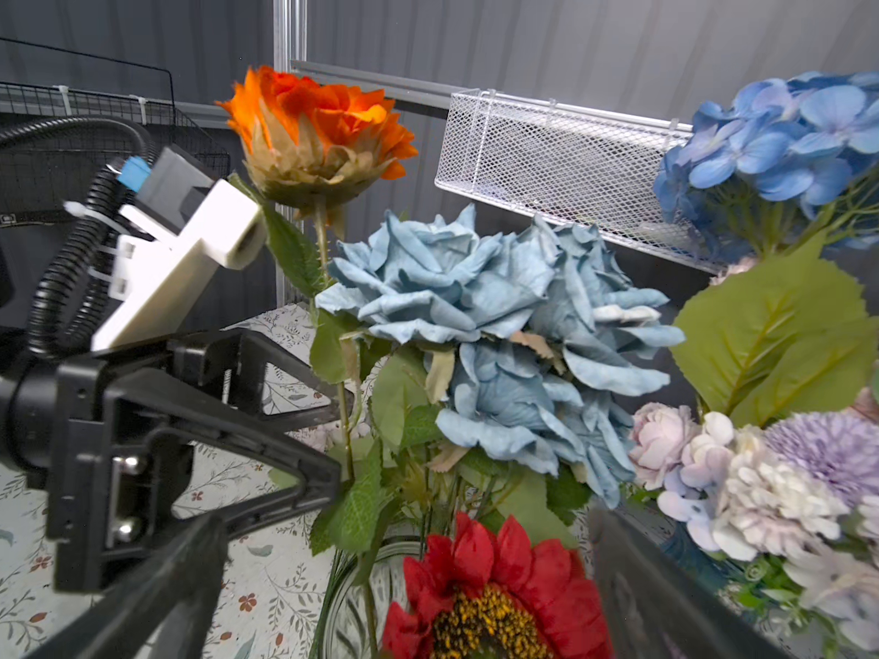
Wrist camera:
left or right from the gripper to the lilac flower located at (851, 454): right
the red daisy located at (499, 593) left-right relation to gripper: right
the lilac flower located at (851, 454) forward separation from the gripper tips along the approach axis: 8.1 centimetres
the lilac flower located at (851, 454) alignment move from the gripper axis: right 23.5 centimetres, then down 6.0 centimetres
